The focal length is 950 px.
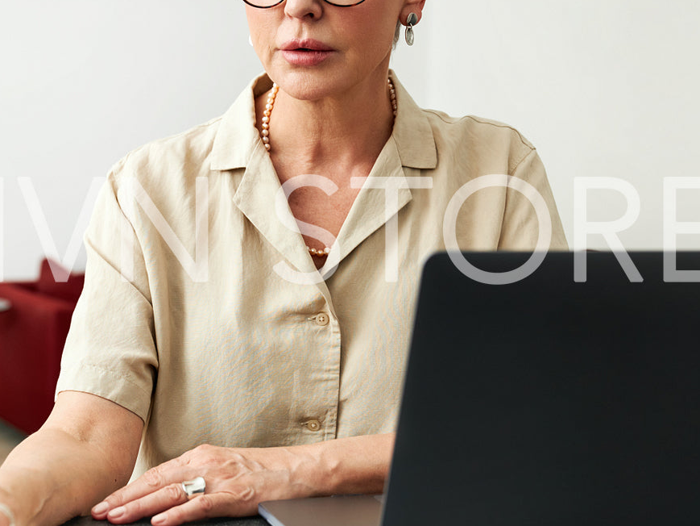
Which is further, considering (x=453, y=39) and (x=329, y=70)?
(x=453, y=39)

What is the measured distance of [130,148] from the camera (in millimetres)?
4893

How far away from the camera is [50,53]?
4800 mm

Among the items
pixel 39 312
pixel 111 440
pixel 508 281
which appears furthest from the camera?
pixel 39 312

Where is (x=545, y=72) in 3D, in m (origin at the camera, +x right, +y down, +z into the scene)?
(0.95, -0.93, 4.72)

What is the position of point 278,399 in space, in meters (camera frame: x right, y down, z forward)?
(-0.09, 0.17, 1.18)

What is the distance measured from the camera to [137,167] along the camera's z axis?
1210mm

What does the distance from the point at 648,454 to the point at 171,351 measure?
2.17ft

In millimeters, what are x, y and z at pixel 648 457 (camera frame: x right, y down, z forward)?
(201, 131, 666)

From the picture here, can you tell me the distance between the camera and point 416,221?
1.26 metres

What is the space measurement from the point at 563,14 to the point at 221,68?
184 cm

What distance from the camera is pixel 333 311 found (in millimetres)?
1192

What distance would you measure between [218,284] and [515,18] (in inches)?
159

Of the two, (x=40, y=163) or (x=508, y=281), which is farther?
(x=40, y=163)

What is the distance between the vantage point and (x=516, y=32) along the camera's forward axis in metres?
4.90

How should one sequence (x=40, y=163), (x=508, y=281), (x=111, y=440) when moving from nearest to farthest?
(x=508, y=281) < (x=111, y=440) < (x=40, y=163)

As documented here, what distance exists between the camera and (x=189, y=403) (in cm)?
117

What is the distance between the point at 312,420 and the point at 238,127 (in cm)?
40

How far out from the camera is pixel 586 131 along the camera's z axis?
4.52 m

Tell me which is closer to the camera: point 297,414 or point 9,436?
point 297,414

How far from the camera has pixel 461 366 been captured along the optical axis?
0.59 meters

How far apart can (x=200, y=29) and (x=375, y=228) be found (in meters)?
4.22

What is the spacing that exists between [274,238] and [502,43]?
4065 mm
